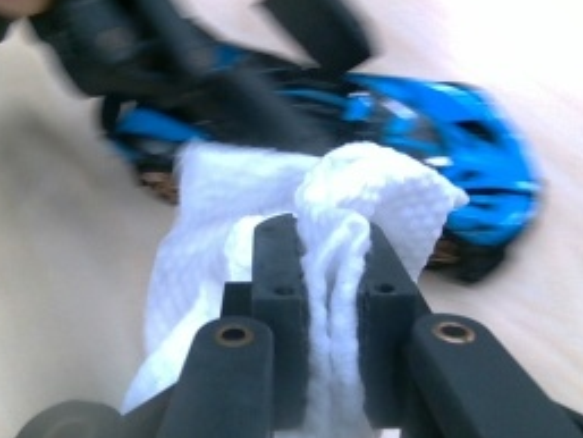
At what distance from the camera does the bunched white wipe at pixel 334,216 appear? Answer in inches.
3.4 inches
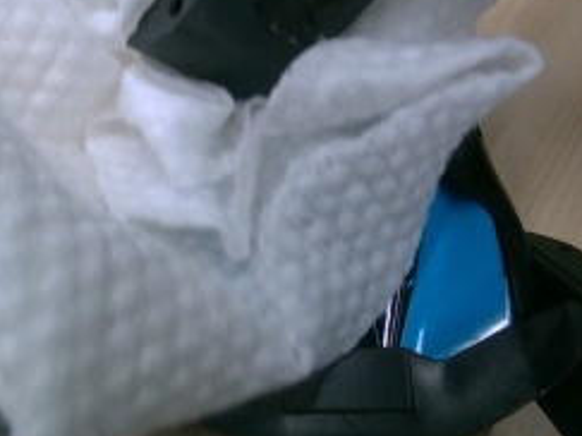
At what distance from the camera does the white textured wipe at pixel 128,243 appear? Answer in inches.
2.3 inches
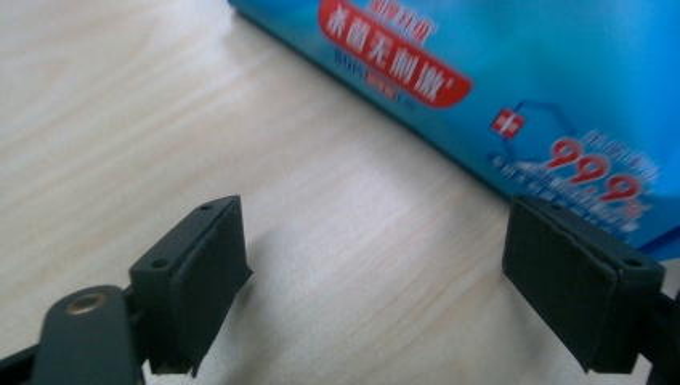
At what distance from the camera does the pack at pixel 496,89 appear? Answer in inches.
4.8 inches
